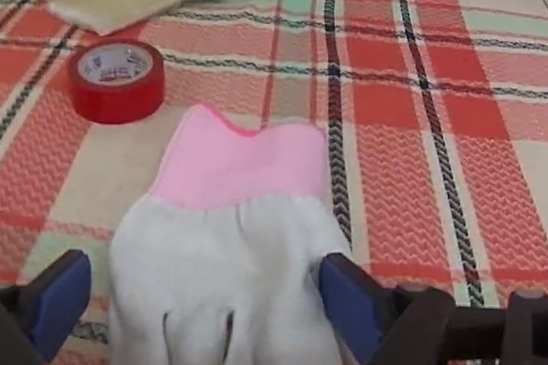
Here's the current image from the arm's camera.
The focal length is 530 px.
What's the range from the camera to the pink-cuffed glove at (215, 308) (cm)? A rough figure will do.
14cm

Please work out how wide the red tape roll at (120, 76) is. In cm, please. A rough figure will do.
4cm

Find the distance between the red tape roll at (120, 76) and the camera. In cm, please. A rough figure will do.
24cm

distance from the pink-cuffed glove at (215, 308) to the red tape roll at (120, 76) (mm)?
134mm

